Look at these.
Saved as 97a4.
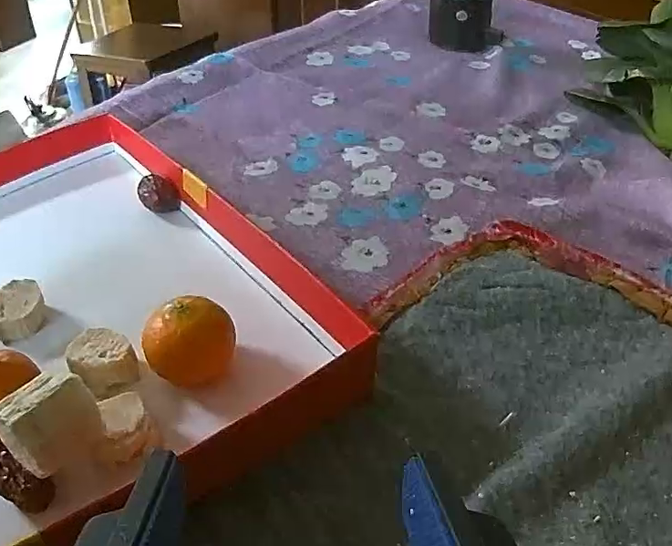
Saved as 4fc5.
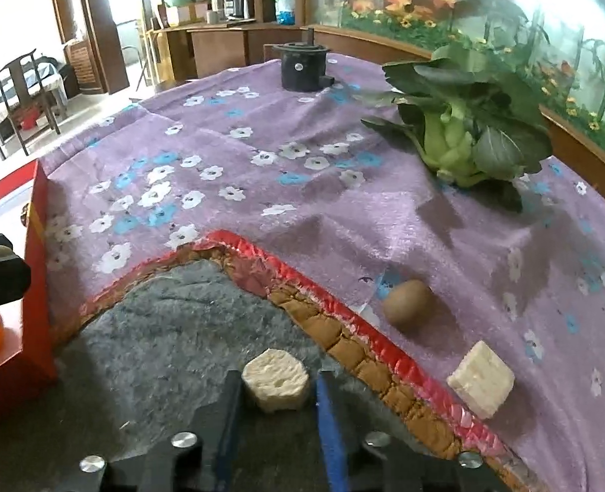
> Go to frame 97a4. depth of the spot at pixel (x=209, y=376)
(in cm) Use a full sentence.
The camera is separated from the spot at pixel (x=209, y=376) by 19.6 cm.
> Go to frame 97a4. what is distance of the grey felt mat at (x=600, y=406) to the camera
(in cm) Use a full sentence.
From the look of it, the grey felt mat at (x=600, y=406) is 19.5 cm from the camera.
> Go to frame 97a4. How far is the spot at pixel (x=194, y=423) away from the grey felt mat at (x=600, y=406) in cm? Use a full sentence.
Taking depth into account, the spot at pixel (x=194, y=423) and the grey felt mat at (x=600, y=406) are 15.3 cm apart.
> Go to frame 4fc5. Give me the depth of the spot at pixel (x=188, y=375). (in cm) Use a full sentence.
From the lens, the spot at pixel (x=188, y=375) is about 12.1 cm away.
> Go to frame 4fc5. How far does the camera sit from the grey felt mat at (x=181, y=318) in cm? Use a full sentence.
The distance from the camera to the grey felt mat at (x=181, y=318) comes out to 13.8 cm.
